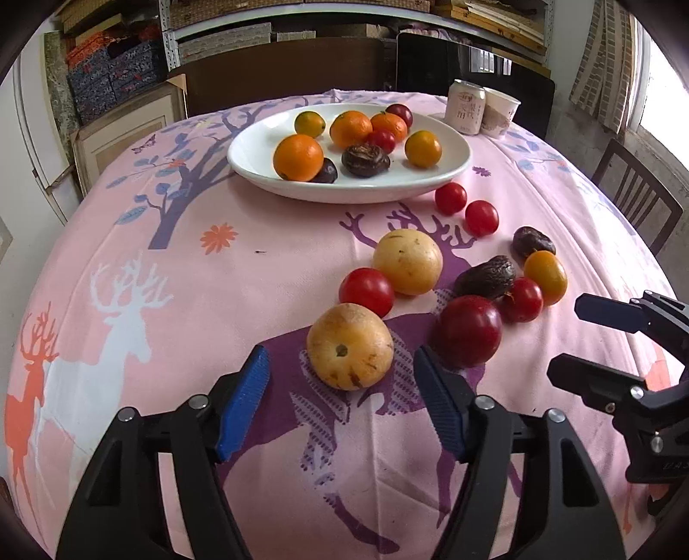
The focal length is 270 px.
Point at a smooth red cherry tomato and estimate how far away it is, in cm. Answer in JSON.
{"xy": [366, 292], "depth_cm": 13.6}
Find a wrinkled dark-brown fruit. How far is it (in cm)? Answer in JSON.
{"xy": [485, 277], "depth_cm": 13.1}
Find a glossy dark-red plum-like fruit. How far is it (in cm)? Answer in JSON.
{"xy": [468, 331], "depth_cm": 11.5}
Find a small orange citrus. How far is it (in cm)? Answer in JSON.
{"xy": [545, 277], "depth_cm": 14.3}
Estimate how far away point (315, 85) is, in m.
0.85
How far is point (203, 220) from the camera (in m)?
0.21
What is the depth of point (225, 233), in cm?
19.6
